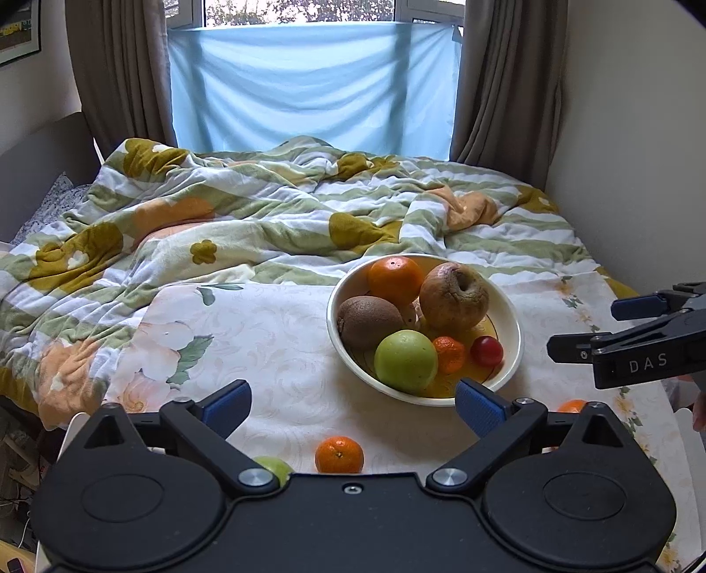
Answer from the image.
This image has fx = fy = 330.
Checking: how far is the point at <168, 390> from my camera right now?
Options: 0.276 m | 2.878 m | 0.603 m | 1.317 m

0.276 m

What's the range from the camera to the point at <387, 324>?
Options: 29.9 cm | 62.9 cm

29.9 cm

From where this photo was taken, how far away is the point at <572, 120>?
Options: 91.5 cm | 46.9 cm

91.5 cm

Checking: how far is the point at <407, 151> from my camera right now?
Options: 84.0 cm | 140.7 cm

140.7 cm

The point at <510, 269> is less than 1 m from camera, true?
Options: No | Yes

Yes

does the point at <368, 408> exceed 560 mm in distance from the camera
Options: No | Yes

No

